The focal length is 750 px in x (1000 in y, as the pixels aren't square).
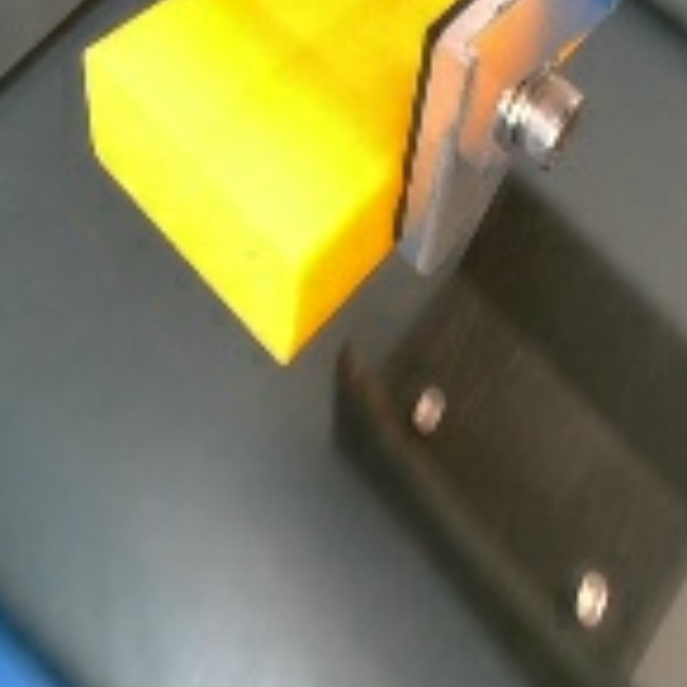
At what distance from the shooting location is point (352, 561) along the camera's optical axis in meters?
0.29

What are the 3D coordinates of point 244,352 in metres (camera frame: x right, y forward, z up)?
(-0.043, 0.314, -0.003)

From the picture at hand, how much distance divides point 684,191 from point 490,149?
25.9cm

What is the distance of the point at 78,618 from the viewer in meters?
0.28

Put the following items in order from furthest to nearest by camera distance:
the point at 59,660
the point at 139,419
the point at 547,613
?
the point at 139,419 → the point at 59,660 → the point at 547,613

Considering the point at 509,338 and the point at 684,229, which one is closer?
the point at 509,338

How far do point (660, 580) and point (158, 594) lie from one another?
18.6cm

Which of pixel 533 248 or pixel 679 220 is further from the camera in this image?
pixel 679 220

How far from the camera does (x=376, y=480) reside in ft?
0.92

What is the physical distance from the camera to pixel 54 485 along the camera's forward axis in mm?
296

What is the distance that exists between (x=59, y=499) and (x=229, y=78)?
0.21m

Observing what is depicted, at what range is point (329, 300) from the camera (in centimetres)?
12.6

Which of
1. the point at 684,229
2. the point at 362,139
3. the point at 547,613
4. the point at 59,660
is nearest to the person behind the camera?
the point at 362,139

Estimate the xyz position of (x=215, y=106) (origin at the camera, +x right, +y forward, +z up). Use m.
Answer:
(-0.022, 0.127, 0.031)

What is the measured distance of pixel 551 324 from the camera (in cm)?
30.3

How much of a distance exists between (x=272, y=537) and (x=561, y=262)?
0.453 feet

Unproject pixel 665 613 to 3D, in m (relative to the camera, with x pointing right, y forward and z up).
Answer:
(0.115, 0.284, -0.072)

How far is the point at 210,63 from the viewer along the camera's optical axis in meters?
0.13

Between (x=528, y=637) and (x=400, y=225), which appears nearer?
(x=400, y=225)

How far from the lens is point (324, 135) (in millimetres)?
128

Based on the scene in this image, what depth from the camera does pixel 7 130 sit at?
1.120 ft

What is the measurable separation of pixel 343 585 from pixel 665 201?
0.19 m

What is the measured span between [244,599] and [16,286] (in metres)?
0.14
